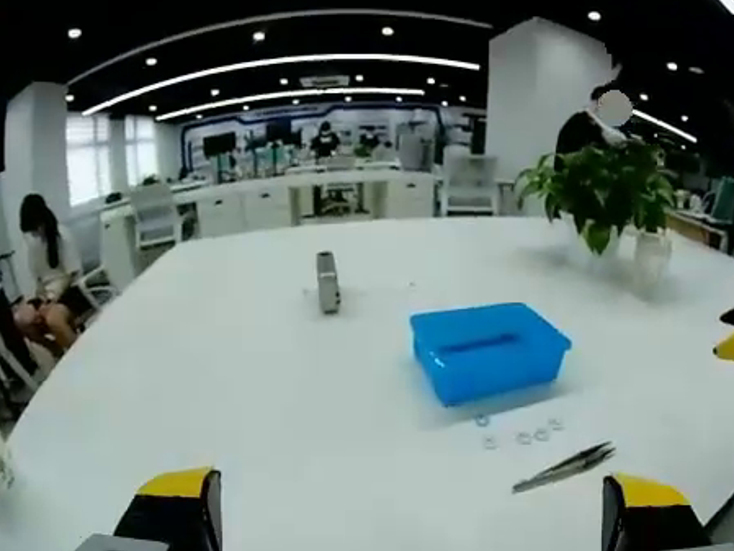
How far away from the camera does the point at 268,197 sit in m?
2.568

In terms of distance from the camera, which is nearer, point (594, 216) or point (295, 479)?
point (295, 479)

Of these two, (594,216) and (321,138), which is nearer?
(594,216)

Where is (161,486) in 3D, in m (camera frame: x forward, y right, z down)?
(0.076, -0.065, 0.060)

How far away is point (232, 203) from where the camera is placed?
2529 millimetres

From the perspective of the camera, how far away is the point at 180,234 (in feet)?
8.289

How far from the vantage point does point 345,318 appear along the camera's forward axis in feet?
1.741

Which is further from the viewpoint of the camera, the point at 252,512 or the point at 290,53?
the point at 290,53

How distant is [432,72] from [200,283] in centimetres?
554.0

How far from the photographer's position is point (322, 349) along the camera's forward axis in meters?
0.452

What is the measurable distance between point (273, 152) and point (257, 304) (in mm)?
5204

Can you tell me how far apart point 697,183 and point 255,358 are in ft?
21.922

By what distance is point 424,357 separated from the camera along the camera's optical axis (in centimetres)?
37.6

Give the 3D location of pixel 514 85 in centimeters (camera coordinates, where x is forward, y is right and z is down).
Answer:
(288.2, 139.0, -196.4)

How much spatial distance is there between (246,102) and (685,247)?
619.7cm

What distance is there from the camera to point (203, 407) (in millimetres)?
345

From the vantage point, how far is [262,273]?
73.3 cm
